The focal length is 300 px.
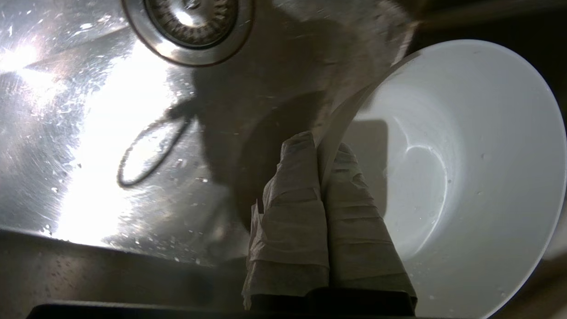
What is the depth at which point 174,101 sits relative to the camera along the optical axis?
0.321 meters

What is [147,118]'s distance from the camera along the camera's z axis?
1.039 ft

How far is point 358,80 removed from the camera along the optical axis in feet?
1.243

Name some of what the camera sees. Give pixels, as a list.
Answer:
- small white bowl (471, 180)

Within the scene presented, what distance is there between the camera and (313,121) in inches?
14.87

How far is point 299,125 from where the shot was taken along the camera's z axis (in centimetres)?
37.4
